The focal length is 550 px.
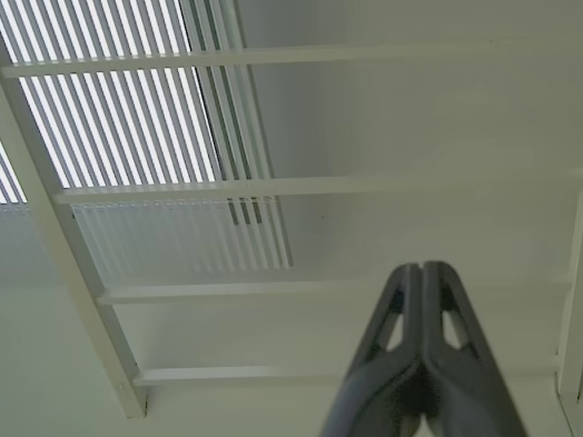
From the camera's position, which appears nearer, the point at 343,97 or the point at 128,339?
the point at 343,97

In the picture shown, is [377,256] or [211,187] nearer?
[211,187]

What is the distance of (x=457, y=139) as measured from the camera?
958mm

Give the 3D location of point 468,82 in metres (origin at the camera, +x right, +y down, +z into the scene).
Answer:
(0.305, -0.236, 0.904)

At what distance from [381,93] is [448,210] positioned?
0.893 ft

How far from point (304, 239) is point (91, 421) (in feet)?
1.84

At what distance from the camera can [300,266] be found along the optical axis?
1.16 metres

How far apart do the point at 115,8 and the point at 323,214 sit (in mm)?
496

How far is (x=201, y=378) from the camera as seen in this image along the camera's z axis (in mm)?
1099

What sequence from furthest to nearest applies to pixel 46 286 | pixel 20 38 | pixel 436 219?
pixel 46 286, pixel 436 219, pixel 20 38

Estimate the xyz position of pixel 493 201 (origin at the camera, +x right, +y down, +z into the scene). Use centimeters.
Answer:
(39.0, -3.3, 100.3)

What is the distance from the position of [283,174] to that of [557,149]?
511mm

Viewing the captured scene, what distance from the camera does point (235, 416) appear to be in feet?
3.59

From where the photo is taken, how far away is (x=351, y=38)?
2.931 ft

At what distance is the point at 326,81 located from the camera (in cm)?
94.3

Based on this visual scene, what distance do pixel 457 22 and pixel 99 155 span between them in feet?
2.02

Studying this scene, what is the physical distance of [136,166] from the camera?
37.15 inches

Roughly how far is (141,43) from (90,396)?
0.73m

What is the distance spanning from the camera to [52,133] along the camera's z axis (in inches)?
36.66

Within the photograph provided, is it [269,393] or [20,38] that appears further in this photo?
[269,393]

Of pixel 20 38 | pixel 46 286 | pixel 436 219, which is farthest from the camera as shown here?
pixel 46 286

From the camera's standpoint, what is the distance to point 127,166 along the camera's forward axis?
946 millimetres

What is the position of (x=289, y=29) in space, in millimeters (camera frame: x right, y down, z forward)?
(1, -302, 894)
